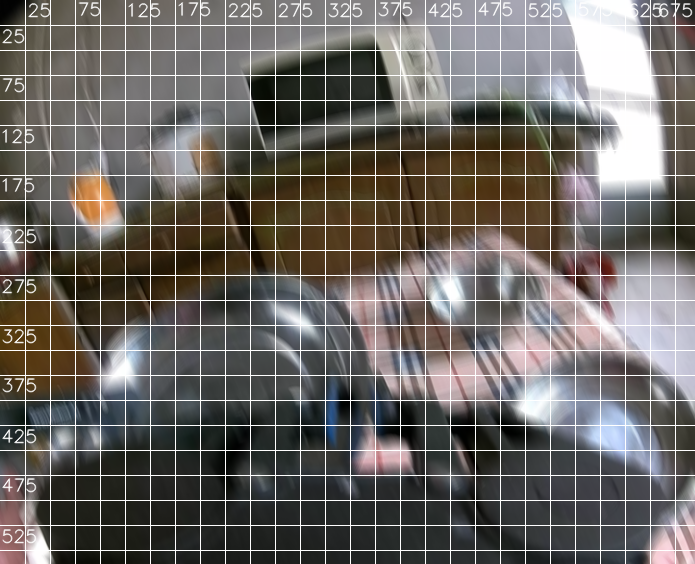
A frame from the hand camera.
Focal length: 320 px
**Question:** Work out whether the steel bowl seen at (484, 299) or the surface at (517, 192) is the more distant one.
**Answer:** surface at (517, 192)

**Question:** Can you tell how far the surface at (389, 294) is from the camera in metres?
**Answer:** 0.546

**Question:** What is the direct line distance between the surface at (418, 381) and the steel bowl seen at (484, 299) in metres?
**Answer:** 0.173

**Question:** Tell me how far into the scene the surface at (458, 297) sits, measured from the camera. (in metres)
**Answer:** 0.460

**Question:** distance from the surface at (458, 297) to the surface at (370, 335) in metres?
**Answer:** 0.142

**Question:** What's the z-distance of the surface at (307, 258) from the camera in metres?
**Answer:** 0.755

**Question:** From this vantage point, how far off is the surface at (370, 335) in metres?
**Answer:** 0.467

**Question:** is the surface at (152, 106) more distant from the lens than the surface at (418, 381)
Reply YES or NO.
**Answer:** YES

